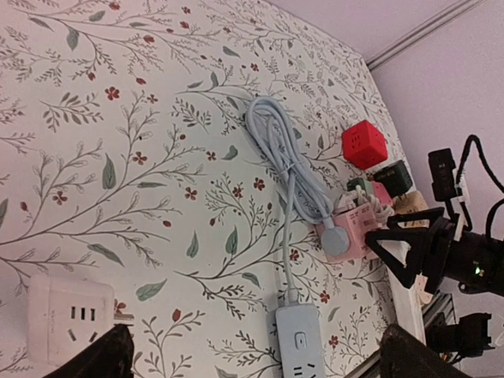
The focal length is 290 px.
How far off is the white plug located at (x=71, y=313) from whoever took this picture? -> 14.3 cm from the camera.
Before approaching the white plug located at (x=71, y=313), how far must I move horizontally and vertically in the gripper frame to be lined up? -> Shift 11.2 cm to the left and 3.8 cm down.
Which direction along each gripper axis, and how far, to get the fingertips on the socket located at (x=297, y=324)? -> In the gripper frame, the offset from the fingertips to the socket located at (x=297, y=324) is 4.3 cm to the right, 15.8 cm down and 14.3 cm forward.
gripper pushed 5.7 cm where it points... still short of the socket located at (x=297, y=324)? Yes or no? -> Yes.
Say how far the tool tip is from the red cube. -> I estimate 43.5 cm.
